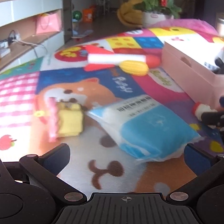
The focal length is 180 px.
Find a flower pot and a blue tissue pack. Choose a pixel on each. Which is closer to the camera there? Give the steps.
Flower pot: pixel (157, 13), depth ~ 124.3 cm
Blue tissue pack: pixel (145, 122), depth ~ 18.4 cm
Depths: 18.4 < 124.3
Answer: blue tissue pack
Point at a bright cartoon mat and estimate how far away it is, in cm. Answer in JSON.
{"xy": [13, 96], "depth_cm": 28.7}
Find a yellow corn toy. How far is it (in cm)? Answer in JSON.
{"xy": [134, 68], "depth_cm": 37.1}
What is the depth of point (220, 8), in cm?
194.9
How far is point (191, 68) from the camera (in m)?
0.296
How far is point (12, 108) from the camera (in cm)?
26.1
